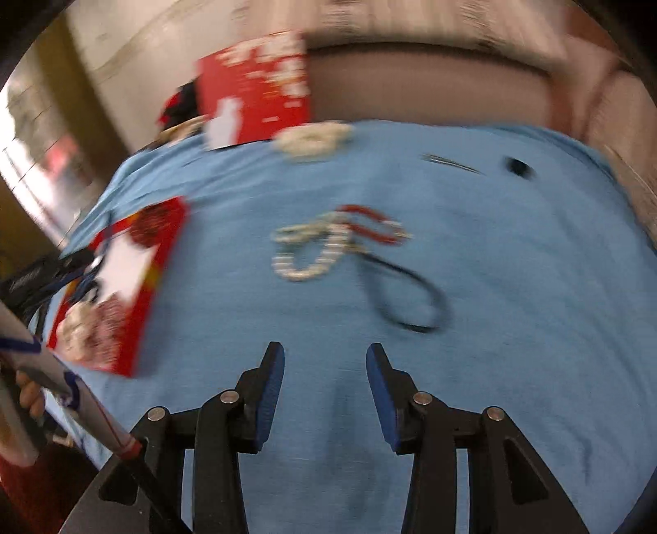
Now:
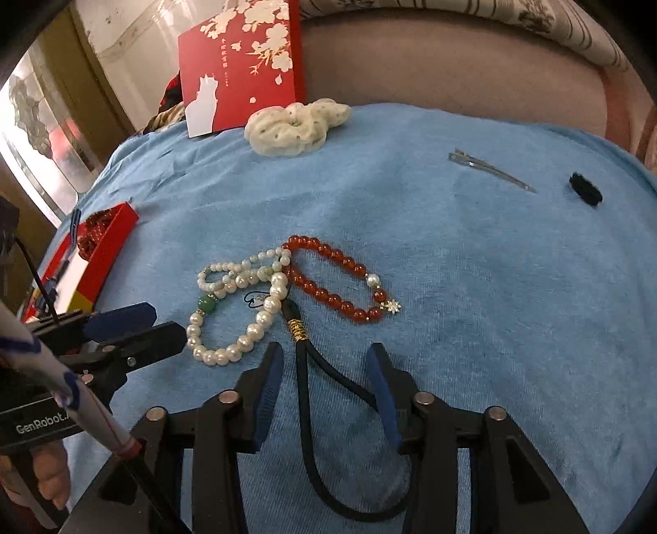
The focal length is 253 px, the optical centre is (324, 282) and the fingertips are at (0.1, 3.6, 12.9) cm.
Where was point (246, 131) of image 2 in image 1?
[276, 143]
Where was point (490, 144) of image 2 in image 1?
[452, 145]
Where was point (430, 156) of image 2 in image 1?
[411, 158]
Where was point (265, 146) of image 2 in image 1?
[294, 155]
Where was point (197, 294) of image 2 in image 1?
[273, 248]
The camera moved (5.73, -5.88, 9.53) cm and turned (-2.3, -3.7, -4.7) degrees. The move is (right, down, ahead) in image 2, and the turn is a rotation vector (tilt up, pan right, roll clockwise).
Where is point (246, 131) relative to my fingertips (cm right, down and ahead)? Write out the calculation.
Same point in image 1: (276, 143)
Lens distortion: too large to triangulate
Depth by eye ≈ 24.8 cm
Right of the camera ≈ -9.1 cm
Down from the camera ≈ -17.8 cm
From the fingertips = (right, down, depth) - fingertips = (-9.1, -17.8, 24.8) - (0.1, 3.6, 12.9) = (-9.2, -21.4, 11.9) cm
Is that point where the fingertips would close? no
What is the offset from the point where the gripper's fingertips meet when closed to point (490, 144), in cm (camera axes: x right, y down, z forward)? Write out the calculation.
Same point in image 1: (452, 145)
Lens distortion: too large to triangulate
Depth by eye ≈ 20.0 cm
Right of the camera ≈ 18.2 cm
Down from the camera ≈ -15.1 cm
From the fingertips = (right, down, depth) - fingertips = (18.2, -15.1, 20.0) - (0.1, 3.6, 12.9) = (18.1, -18.7, 7.1) cm
Is that point where the fingertips would close? no
